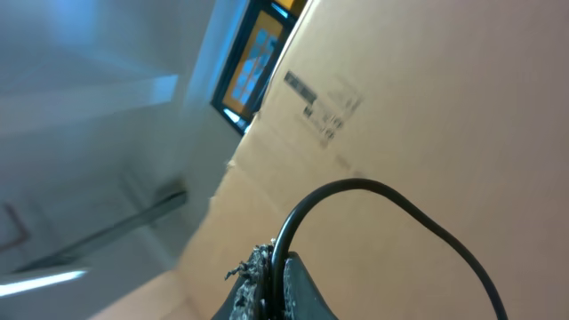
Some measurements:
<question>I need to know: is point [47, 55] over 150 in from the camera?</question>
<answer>No.</answer>
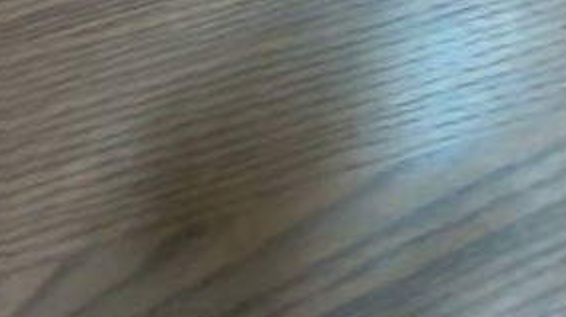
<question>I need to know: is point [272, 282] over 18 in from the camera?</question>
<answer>No.</answer>
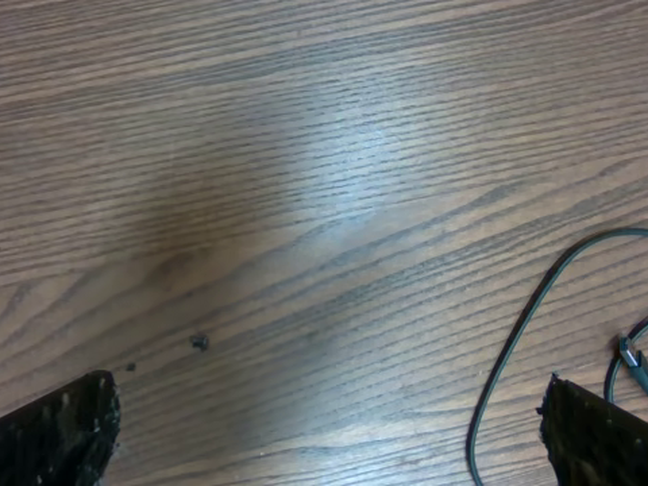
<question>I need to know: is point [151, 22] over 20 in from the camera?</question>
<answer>No.</answer>
